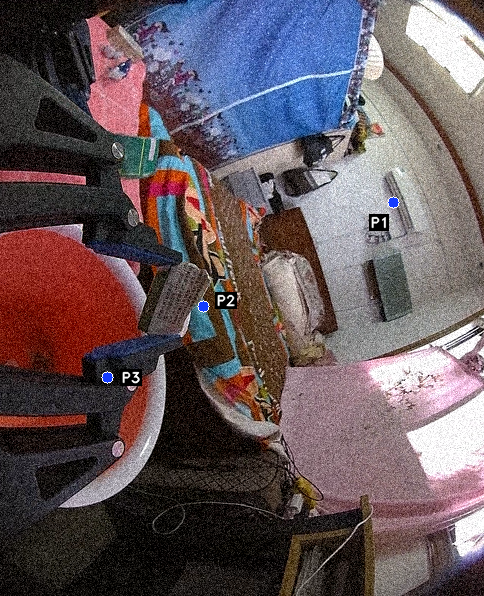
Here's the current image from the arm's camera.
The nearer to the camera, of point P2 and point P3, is point P3.
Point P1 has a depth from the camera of 207.2 cm.
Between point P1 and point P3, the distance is 299.8 cm.
